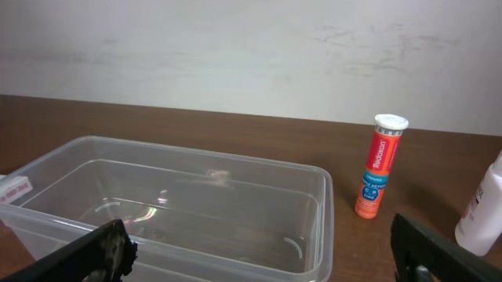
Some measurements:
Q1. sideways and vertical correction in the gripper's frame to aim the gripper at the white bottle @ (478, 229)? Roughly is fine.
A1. 0.24 metres right, 0.13 metres down

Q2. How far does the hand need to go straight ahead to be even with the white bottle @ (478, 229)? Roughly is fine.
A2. Roughly 0.13 metres

